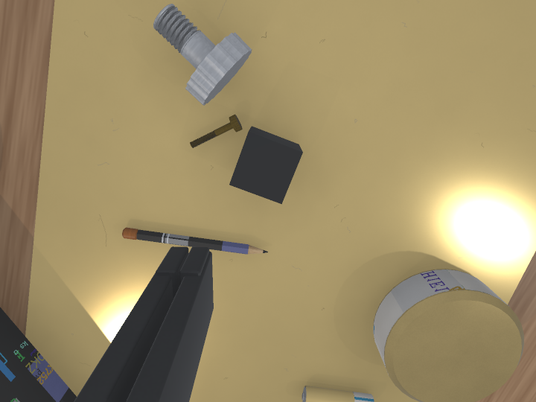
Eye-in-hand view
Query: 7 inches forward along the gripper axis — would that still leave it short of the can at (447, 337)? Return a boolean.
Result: False
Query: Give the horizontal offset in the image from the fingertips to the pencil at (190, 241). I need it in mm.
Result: 25 millimetres to the left.
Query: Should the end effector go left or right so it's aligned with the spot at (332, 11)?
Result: Right.
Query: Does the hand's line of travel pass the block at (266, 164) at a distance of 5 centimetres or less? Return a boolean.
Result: True
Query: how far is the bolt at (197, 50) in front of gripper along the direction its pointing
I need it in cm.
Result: ~8.6 centimetres.
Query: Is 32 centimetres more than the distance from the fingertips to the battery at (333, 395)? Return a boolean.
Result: True
